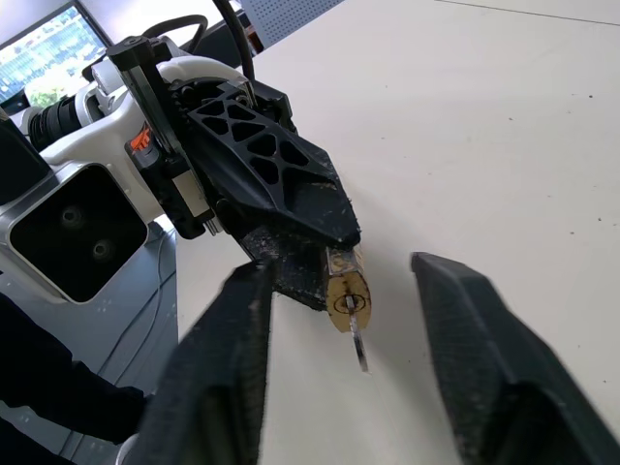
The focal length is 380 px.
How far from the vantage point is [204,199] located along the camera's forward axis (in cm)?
15.5

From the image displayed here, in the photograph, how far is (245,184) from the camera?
0.106 m

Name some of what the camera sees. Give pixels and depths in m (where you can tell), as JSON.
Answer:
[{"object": "lock", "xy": [347, 296], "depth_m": 0.096}, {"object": "thin silvery key", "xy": [358, 347]}]

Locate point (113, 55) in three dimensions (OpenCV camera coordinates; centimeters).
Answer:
(-6.0, -5.5, 11.7)

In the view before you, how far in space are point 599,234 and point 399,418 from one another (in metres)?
0.131

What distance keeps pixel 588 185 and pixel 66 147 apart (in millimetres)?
255

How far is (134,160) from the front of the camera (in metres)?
0.149

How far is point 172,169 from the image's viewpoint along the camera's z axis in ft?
0.471

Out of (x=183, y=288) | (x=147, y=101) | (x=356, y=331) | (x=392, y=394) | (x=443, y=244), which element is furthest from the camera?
(x=183, y=288)

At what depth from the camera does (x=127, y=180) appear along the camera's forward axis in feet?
0.517

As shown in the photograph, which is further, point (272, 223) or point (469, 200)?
point (469, 200)

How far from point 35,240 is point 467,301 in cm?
13.5

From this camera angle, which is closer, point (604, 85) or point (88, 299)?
point (88, 299)

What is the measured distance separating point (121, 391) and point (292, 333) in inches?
36.41

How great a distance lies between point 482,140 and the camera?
26.7cm

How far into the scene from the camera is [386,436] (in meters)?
0.167

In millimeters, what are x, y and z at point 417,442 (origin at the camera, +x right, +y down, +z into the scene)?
(47, 89, 160)

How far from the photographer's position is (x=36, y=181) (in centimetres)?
13.9
